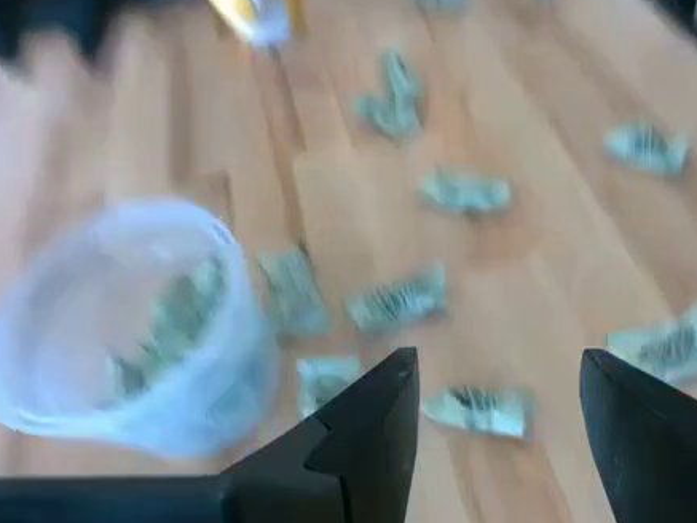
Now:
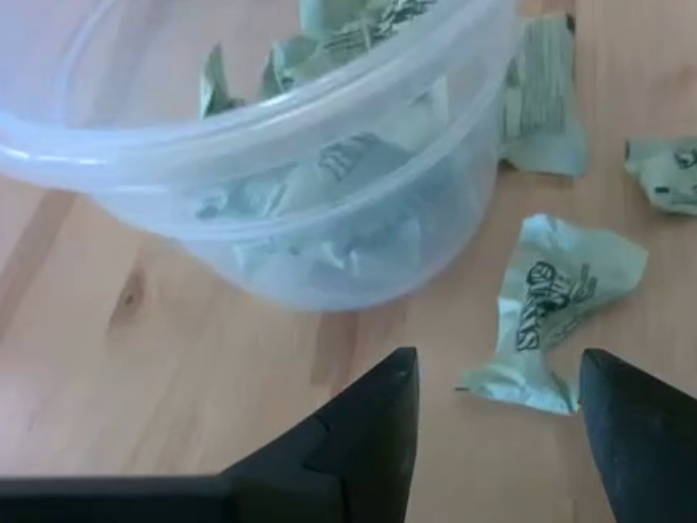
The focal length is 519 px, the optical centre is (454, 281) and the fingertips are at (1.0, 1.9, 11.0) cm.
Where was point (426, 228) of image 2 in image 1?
[256, 391]
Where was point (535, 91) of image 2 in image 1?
[292, 293]
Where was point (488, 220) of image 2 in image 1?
[284, 373]
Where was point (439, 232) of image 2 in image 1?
[261, 391]
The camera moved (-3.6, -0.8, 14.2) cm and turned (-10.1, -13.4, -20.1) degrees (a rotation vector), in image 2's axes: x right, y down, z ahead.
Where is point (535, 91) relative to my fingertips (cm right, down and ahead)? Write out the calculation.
Same point in image 1: (292, 293)
Lens distortion: small
Without the rotation = (292, 293) rotated by (10.1, 13.4, 20.1) degrees = (436, 169)
Parallax in x = 436 - 535 = -99 px
Pixels from centre = 436 - 454 = -18 px
Depth = (focal length * move right - pixels from centre * move ahead) / parallax = (519 * (-3.6) - (-18) * 14.2) / (-99) = (-1868.4 - (-255.6)) / (-99) = -1612.8 / (-99) = 16.3 cm
Right of the camera = (x - centre x) * depth / focal length = (535 - 454) * 16.3 / 519 = 2.5 cm
Down from the camera = (y - centre y) * depth / focal length = (91 - 281) * 16.3 / 519 = -6.0 cm
From the fingertips = (right, down, depth) - fingertips = (2.5, -6.0, 16.3) - (1.0, 1.9, 11.0) = (1.5, -7.9, 5.3) cm
Between the fingers? no
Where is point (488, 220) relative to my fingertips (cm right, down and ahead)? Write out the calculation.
Same point in image 1: (284, 373)
Lens distortion: small
Without the rotation = (284, 373) rotated by (10.1, 13.4, 20.1) degrees = (405, 240)
Parallax in x = 405 - 488 = -83 px
Pixels from centre = 405 - 454 = -49 px
Depth = (focal length * move right - pixels from centre * move ahead) / parallax = (519 * (-3.6) - (-49) * 14.2) / (-83) = (-1868.4 - (-695.8)) / (-83) = -1172.6 / (-83) = 14.1 cm
Right of the camera = (x - centre x) * depth / focal length = (488 - 454) * 14.1 / 519 = 0.9 cm
Down from the camera = (y - centre y) * depth / focal length = (220 - 281) * 14.1 / 519 = -1.7 cm
From the fingertips = (right, down, depth) - fingertips = (0.9, -1.7, 14.1) - (1.0, 1.9, 11.0) = (-0.1, -3.6, 3.1) cm
Between the fingers? no
